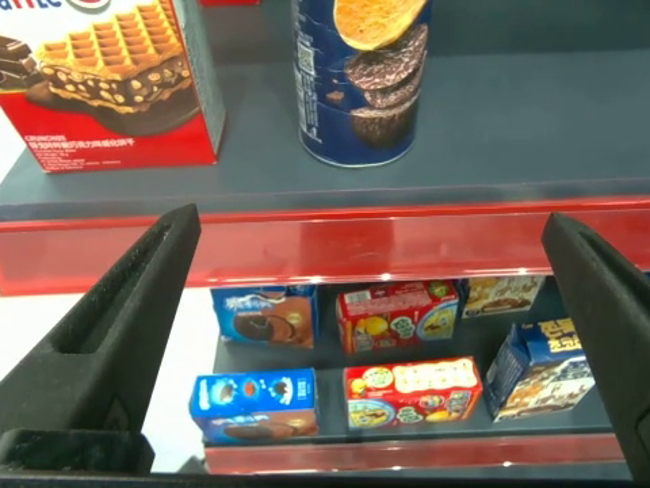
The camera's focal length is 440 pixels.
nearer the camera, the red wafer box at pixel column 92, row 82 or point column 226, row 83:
red wafer box at pixel column 92, row 82
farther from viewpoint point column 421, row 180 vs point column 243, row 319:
point column 243, row 319
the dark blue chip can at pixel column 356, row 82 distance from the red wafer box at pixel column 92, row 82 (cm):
12.1
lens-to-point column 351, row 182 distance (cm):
22.4
